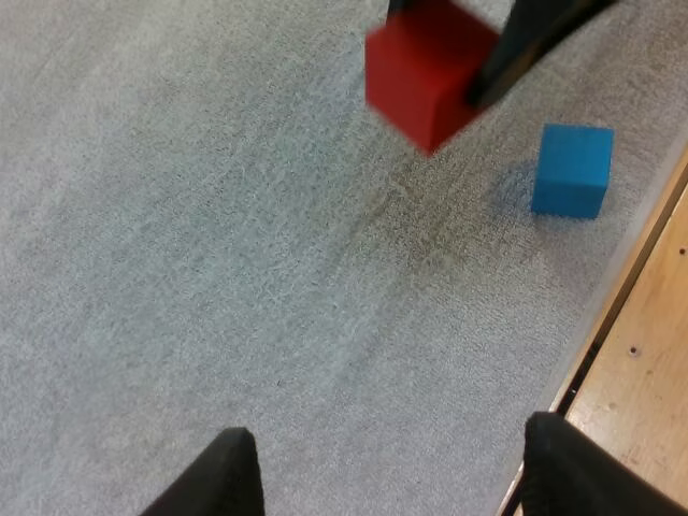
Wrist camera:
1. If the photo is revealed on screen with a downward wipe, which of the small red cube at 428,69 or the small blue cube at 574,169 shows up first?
the small red cube
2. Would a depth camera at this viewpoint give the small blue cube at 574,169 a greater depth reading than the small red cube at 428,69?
yes
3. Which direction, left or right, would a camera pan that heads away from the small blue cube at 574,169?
left
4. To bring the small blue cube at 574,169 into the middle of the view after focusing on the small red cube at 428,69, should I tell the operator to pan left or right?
right
